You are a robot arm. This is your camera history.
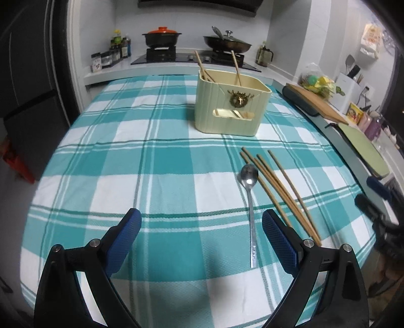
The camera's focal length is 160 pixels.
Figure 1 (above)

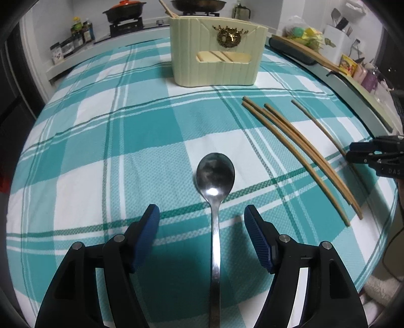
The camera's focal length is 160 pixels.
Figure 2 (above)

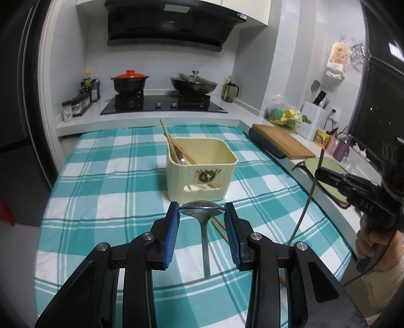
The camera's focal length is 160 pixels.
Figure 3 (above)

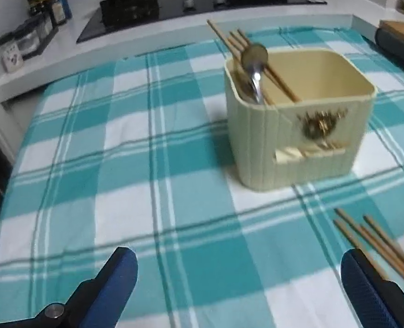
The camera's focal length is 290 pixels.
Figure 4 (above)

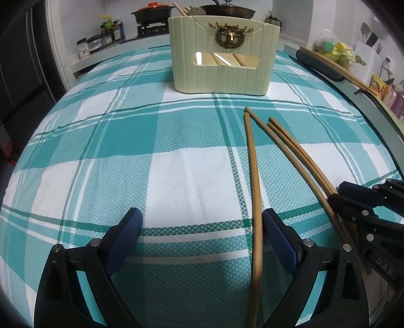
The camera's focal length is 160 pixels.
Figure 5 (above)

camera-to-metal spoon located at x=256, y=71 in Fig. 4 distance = 32.6cm
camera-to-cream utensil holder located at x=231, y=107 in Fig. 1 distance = 30.7cm
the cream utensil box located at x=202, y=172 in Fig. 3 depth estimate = 33.6cm
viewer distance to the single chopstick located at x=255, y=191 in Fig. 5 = 12.2cm
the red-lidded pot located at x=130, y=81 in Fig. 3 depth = 73.3cm
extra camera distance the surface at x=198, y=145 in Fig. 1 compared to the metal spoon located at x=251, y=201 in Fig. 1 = 8.2cm
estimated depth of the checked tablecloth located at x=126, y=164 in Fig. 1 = 26.9cm
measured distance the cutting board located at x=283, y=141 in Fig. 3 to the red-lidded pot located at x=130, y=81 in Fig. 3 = 87.8cm
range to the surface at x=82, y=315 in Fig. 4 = 7.3cm
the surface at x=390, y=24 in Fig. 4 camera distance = 54.6cm
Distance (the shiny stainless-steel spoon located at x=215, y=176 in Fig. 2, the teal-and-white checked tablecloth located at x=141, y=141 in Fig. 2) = 9.6cm
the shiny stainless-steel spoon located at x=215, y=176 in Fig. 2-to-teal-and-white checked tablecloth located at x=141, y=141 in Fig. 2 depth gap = 3.1cm
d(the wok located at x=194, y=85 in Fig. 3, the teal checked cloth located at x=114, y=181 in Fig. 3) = 71.1cm
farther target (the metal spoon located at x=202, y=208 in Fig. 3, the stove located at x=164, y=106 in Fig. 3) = The stove
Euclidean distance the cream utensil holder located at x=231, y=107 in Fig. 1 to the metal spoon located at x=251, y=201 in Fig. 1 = 19.4cm
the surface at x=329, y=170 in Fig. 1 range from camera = 32.3cm
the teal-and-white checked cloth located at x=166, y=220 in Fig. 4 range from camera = 33.2cm
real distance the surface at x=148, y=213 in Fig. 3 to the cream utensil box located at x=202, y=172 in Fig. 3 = 16.5cm
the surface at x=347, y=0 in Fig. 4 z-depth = 78.2cm
